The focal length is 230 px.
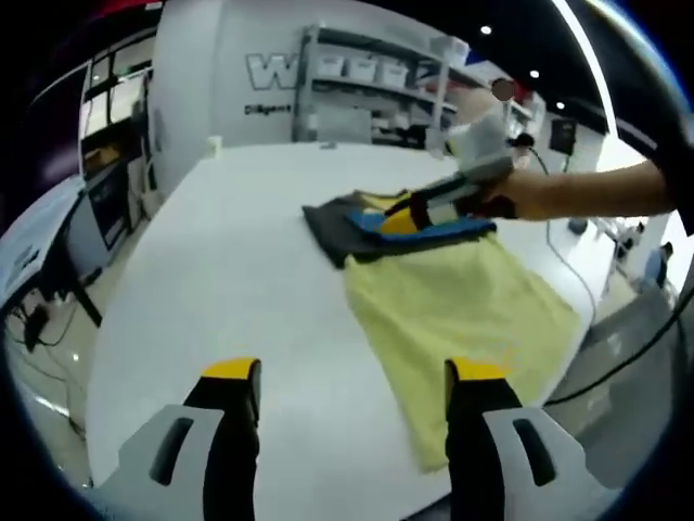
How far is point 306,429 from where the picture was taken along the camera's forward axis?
13.9 cm

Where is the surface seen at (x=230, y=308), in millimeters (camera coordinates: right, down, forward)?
(-130, 49, 218)

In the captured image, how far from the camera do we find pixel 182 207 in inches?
15.09

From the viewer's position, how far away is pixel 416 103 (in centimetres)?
227.6

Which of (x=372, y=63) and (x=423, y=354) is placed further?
(x=372, y=63)

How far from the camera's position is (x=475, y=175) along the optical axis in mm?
223

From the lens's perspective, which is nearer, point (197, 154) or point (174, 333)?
point (174, 333)

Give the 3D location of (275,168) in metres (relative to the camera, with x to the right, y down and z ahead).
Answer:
(-0.223, -0.270, 0.606)

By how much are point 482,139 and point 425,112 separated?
2881 millimetres

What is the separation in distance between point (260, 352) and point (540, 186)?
340mm

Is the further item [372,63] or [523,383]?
[372,63]

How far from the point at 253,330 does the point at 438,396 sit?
181mm

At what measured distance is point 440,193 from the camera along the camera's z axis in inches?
10.23

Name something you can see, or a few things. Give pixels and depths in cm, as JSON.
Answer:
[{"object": "big white bench", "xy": [229, 271], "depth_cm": 26.1}, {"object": "pale yellow cloth", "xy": [455, 315], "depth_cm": 24.2}]

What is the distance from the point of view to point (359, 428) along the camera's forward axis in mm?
144

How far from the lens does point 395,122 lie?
2.253 metres

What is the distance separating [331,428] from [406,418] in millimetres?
60

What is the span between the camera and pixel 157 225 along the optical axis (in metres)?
0.324
